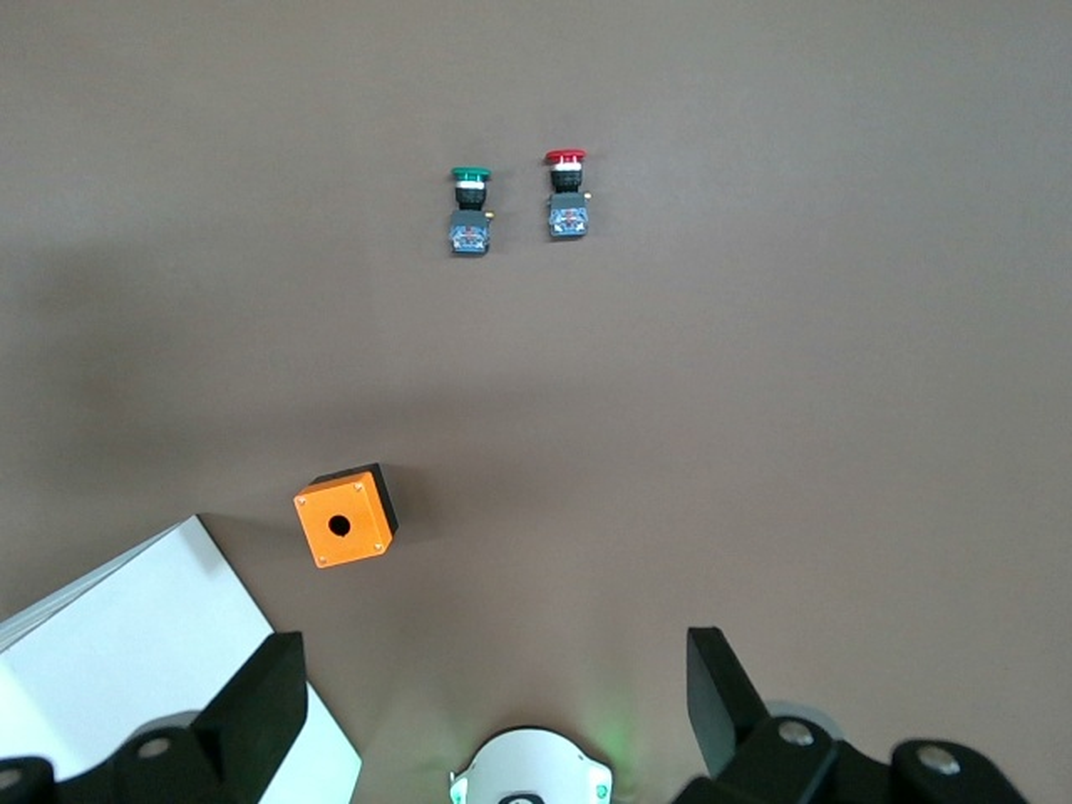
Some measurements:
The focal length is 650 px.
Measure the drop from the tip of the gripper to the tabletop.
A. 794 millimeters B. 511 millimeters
B
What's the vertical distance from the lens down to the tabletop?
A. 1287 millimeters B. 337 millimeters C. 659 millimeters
C
